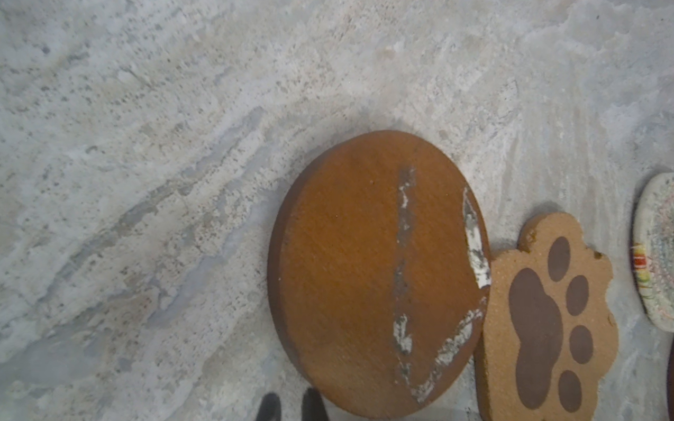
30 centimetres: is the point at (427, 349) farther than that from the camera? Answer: no
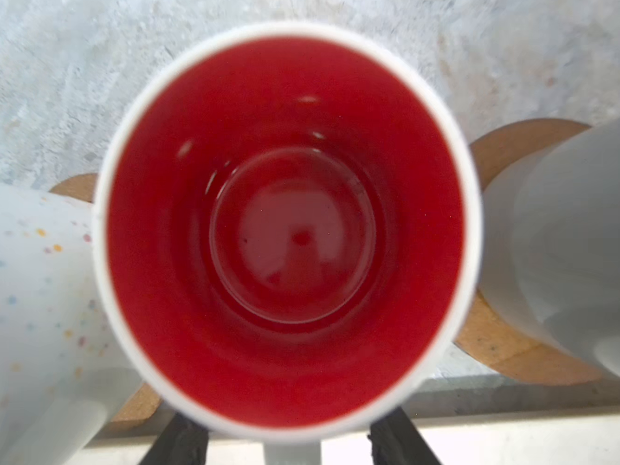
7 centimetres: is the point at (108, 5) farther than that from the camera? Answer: yes
